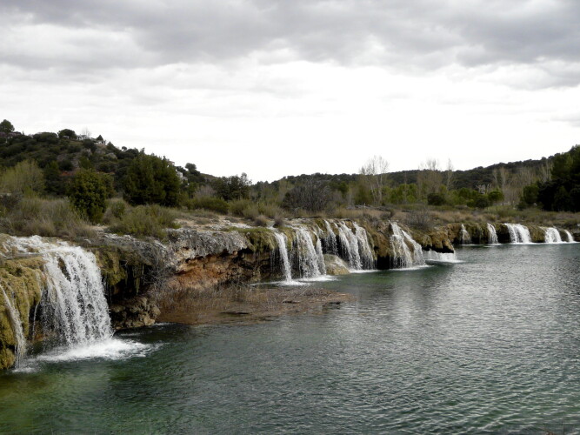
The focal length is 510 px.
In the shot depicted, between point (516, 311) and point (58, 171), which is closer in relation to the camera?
point (516, 311)

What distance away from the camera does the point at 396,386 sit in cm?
1059

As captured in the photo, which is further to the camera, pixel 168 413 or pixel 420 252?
pixel 420 252

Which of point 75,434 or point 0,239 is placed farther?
point 0,239

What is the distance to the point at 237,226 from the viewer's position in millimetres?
25528

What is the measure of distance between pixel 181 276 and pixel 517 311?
12.8m

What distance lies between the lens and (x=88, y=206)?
21056 mm

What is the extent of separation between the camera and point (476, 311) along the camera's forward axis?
17.9m

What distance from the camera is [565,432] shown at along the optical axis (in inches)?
330

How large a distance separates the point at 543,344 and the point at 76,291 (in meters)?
12.7

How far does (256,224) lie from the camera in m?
27.7

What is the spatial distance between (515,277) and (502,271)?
264 centimetres

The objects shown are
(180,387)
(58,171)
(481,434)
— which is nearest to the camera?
(481,434)

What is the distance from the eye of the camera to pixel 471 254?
132 ft

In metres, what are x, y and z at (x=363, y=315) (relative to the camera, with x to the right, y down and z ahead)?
(2.49, 3.30, 17.08)

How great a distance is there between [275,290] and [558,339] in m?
11.1

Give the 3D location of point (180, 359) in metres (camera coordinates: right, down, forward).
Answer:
(-2.68, 3.48, 12.47)

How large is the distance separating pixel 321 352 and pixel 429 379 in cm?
293

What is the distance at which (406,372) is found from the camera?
11.4m

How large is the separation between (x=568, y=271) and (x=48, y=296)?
87.2 feet

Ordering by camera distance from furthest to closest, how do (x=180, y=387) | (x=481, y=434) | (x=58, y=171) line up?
1. (x=58, y=171)
2. (x=180, y=387)
3. (x=481, y=434)

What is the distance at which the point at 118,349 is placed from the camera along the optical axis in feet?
43.6

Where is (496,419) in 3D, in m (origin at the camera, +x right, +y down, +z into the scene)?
(3.66, 3.60, 8.99)
